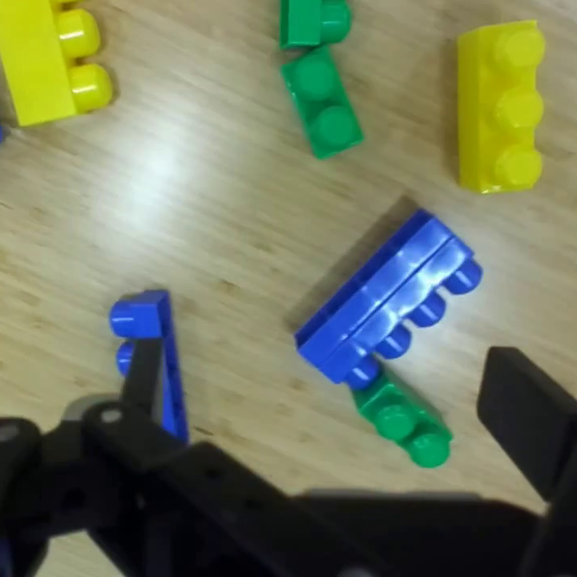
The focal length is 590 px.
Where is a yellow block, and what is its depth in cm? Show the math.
Position in the image: (495, 109)
Endpoints: (456, 106), (543, 106)
Size in the image = 543 − 456 = 87 px
Actual size ≈ 5.1 cm
Depth = focal length × actual size ÷ size in the image = 590 × 5.1 ÷ 87 = 34.6 cm
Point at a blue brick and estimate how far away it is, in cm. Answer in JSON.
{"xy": [386, 297], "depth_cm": 38.7}
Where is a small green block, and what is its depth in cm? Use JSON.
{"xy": [403, 420], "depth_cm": 38.8}
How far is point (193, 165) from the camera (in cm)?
40.0
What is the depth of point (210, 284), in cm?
42.6
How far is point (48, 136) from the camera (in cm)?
40.0
